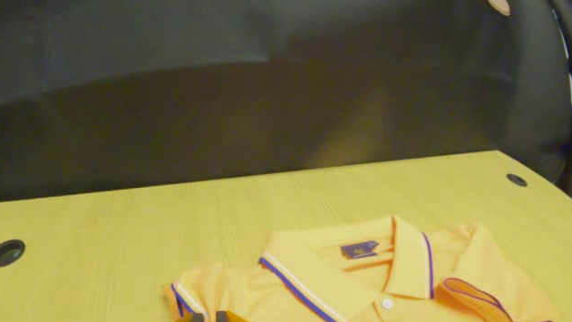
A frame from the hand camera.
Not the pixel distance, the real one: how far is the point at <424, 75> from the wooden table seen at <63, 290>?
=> about 60.0 cm
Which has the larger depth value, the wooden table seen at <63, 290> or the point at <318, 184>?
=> the point at <318, 184>
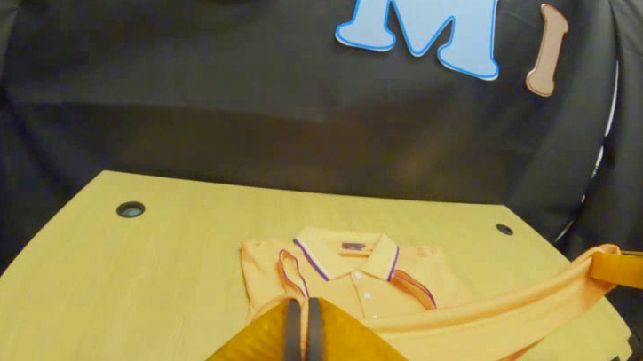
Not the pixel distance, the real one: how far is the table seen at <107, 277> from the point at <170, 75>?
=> about 45.9 cm
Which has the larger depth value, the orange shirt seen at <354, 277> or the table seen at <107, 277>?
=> the orange shirt
